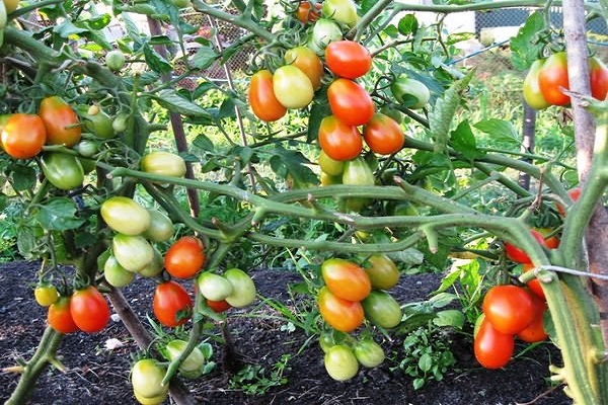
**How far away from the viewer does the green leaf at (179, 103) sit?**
134.3 cm.

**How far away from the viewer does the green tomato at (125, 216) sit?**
125.9 cm.

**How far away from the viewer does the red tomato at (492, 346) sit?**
125.4 cm.

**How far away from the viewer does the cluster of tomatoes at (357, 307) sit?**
129.5 cm.

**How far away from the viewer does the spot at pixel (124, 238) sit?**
128.5 cm.

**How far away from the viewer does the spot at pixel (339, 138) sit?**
126.8 cm.

